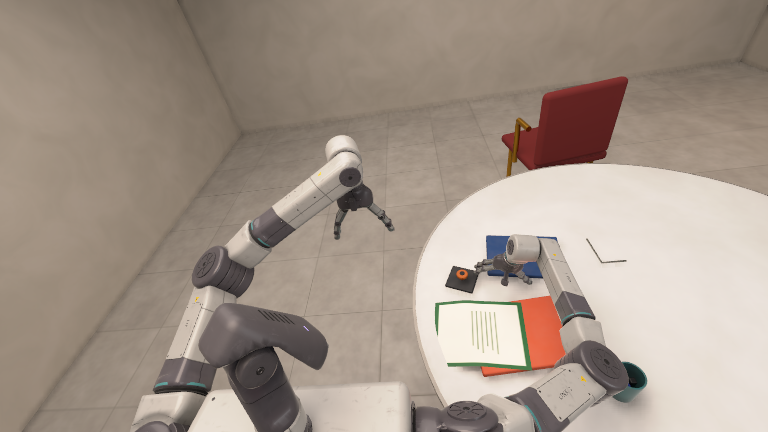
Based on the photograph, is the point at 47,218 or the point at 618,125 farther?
the point at 618,125

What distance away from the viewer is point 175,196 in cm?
318.6

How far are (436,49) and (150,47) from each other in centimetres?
283.7

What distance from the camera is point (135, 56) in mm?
2897

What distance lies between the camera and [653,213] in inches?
51.57

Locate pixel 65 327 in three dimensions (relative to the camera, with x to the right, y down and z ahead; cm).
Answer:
(-201.8, 70.6, 212.2)

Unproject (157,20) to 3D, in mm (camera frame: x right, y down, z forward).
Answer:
(-2165, -1869, 3202)

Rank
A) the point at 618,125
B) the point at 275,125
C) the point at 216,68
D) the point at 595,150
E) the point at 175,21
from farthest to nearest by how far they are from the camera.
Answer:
1. the point at 275,125
2. the point at 216,68
3. the point at 175,21
4. the point at 618,125
5. the point at 595,150

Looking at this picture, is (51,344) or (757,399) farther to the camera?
(51,344)

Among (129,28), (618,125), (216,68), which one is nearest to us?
(129,28)

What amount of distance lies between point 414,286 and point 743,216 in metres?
1.234

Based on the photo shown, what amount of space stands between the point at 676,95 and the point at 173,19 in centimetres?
520.4

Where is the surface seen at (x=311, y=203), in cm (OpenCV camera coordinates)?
(-15.5, -2.7, 71.5)

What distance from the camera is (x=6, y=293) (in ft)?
6.062

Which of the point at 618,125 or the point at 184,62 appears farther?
the point at 184,62

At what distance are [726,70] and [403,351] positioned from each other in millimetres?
4681

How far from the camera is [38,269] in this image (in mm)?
2011

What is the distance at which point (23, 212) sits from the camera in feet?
6.452

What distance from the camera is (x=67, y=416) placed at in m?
1.872

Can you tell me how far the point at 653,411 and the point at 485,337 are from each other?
1.383 feet

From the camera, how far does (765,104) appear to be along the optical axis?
10.009 feet

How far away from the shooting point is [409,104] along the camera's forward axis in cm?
417.9

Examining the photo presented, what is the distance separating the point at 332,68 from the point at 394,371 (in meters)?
3.399
